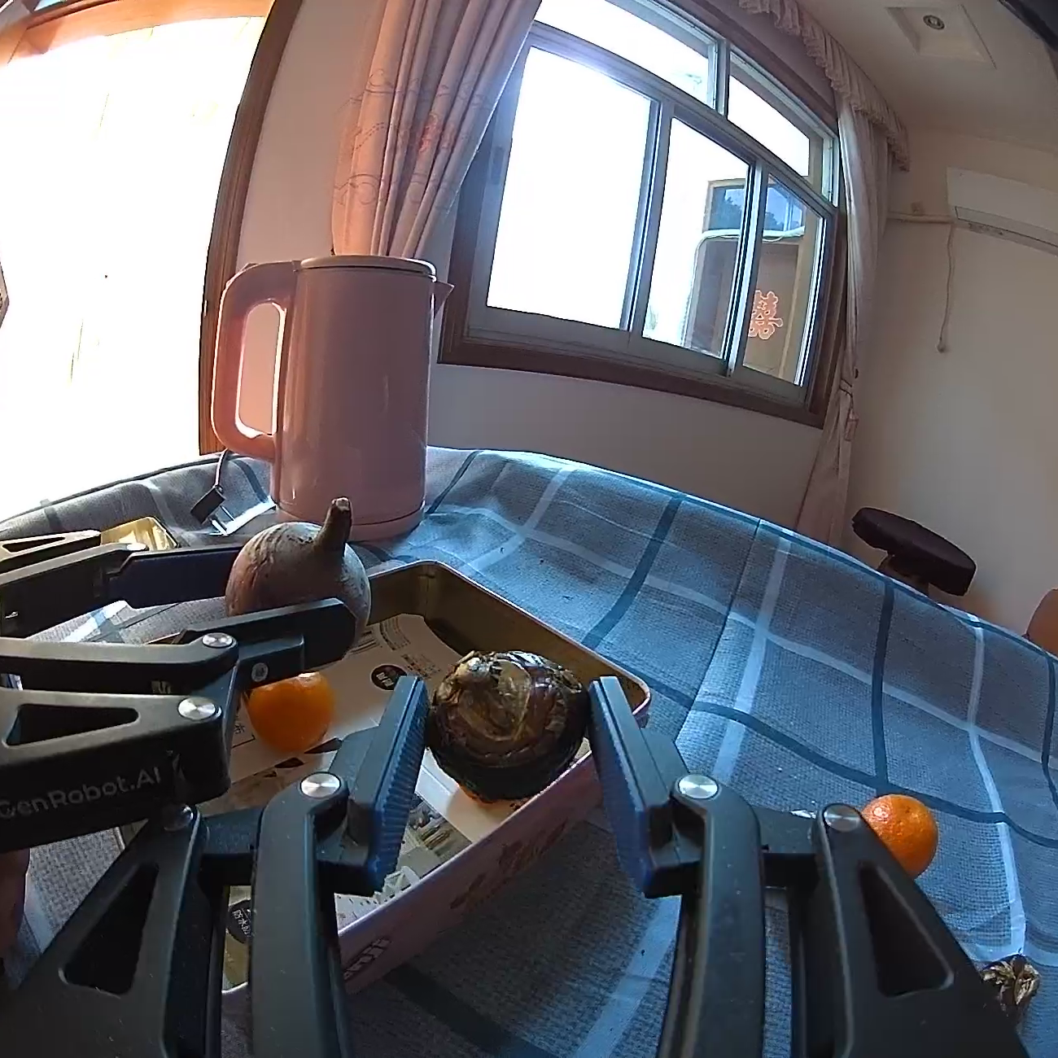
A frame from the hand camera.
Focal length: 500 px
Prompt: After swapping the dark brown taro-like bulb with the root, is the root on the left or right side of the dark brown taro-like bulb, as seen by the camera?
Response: Right.

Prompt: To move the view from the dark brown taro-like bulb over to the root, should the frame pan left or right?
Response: Left.

